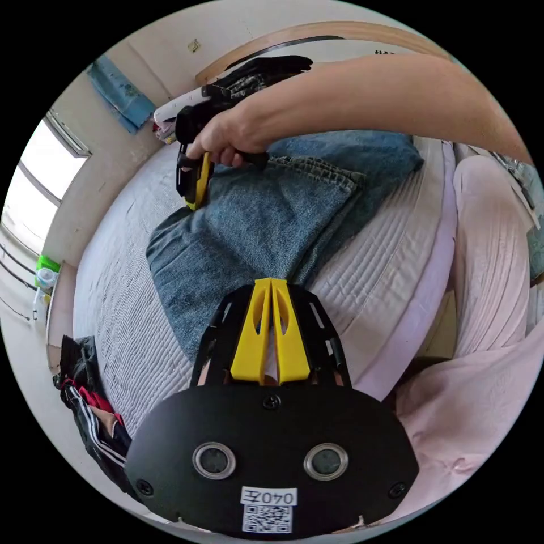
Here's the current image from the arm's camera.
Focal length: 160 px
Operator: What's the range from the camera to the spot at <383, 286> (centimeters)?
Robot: 14.5 centimeters from the camera.
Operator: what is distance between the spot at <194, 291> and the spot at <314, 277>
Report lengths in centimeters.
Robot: Roughly 14.2 centimeters.
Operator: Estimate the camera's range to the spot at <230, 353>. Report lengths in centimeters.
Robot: It's 6.9 centimeters away.
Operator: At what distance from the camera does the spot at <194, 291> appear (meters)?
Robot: 0.180 meters from the camera.
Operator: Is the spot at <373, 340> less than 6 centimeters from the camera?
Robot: no
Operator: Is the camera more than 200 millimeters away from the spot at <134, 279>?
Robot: yes
